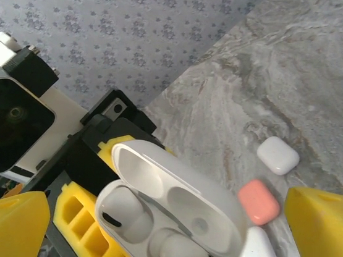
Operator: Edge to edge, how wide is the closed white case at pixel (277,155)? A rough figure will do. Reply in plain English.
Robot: Best guess: 2in.
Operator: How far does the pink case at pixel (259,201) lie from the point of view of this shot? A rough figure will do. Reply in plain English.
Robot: Estimated at 13in.
